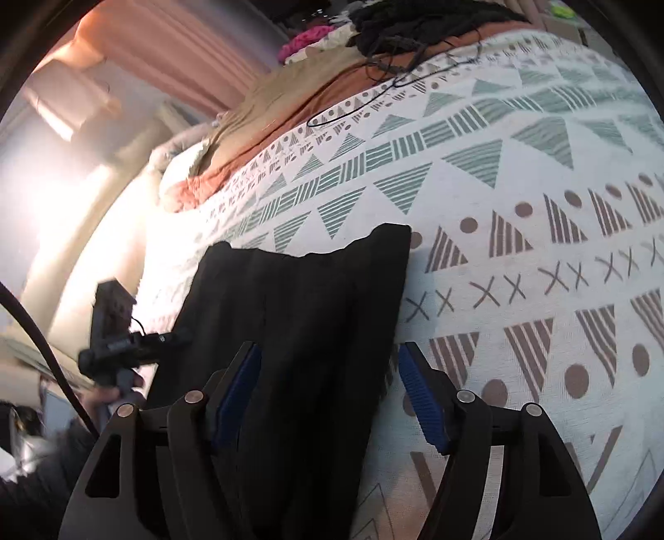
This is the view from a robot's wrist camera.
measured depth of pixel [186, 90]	44.8 inches
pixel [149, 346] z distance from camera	10.0 inches
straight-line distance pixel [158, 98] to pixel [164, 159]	25.8 inches
